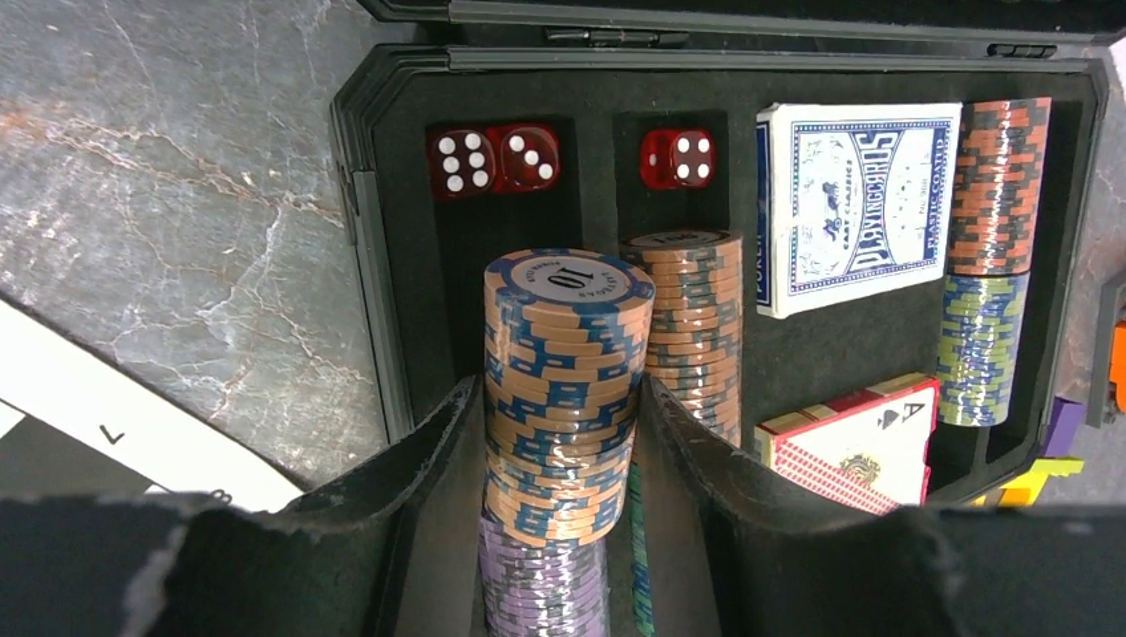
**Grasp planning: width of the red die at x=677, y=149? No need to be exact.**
1 inch

